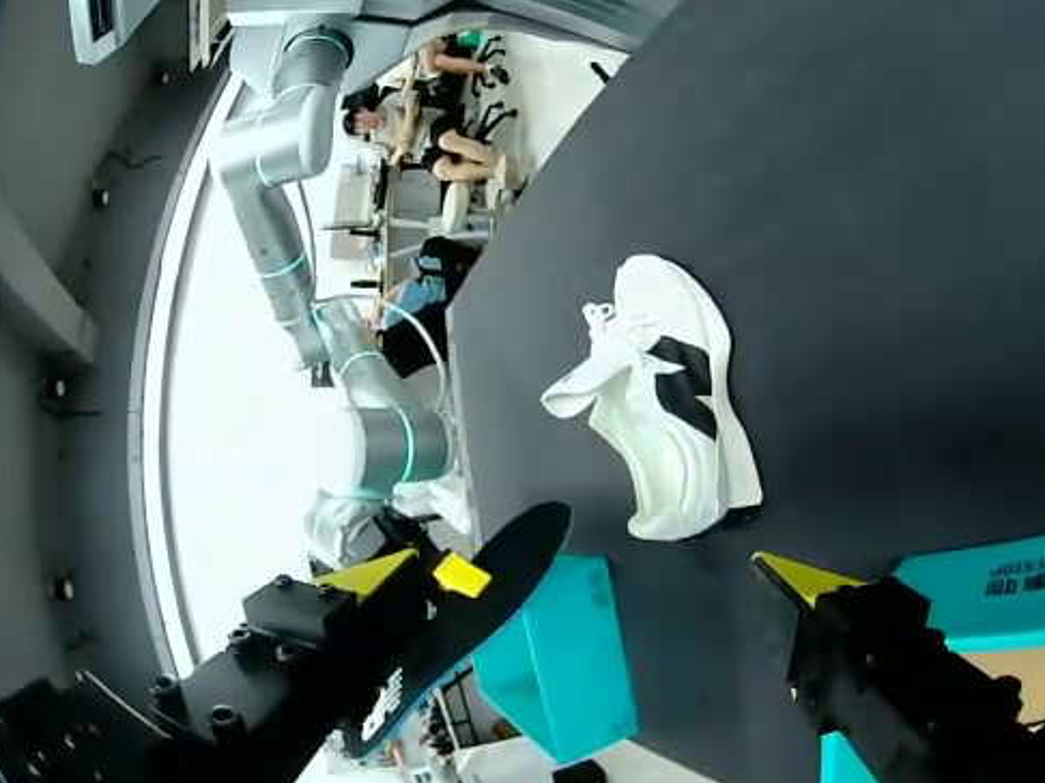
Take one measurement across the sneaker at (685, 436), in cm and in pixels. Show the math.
Actual span: about 24.2 cm
Opposite edges: (595, 305), (735, 509)
Span in pixels = sqrt((735 - 595)^2 + (509 - 305)^2) = 247 px
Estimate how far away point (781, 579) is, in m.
0.081
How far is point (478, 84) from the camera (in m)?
3.265
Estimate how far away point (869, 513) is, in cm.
29.9
